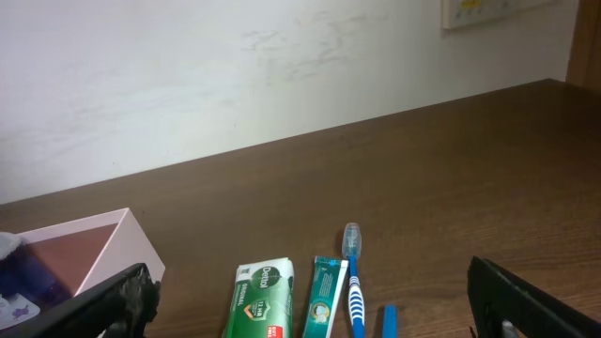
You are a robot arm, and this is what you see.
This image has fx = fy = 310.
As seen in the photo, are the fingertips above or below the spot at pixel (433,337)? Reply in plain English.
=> The fingertips appear above the spot at pixel (433,337) in the photo.
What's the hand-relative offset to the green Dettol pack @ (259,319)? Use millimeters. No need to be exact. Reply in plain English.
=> Approximately 31 millimetres to the left, 140 millimetres down and 98 millimetres forward.
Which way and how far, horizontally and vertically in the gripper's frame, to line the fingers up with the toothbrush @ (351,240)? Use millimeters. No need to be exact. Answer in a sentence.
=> Aligning the claw with the toothbrush @ (351,240) in gripper coordinates takes 54 millimetres to the right and 126 millimetres down.
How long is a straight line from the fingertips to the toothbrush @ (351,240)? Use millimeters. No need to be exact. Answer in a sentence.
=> It's 227 millimetres.
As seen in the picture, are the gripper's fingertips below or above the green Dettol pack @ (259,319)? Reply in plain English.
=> The gripper's fingertips appear above the green Dettol pack @ (259,319) in the picture.
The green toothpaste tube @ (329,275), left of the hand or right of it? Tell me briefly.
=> Confirmed: right.
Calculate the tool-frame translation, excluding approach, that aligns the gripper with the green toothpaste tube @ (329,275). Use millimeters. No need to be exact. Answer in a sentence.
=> The in-plane displacement from the gripper axis to the green toothpaste tube @ (329,275) amounts to 29 millimetres to the right and 142 millimetres down.
